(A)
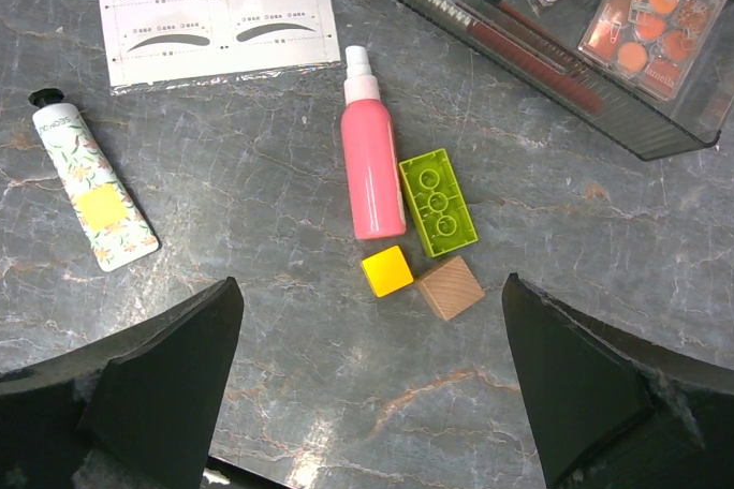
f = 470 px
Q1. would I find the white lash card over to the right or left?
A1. Left

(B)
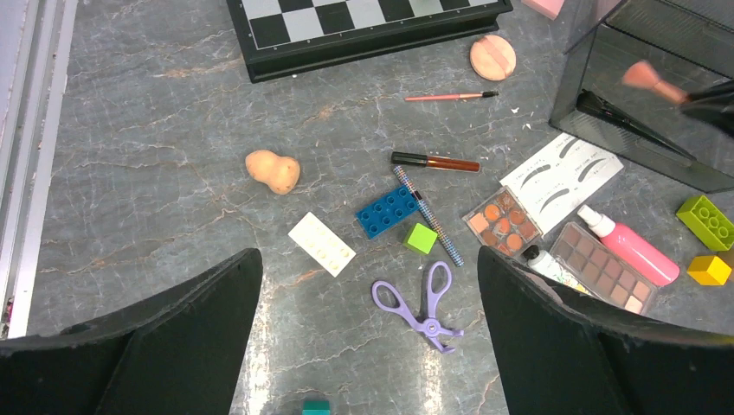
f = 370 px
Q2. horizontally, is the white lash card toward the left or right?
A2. Right

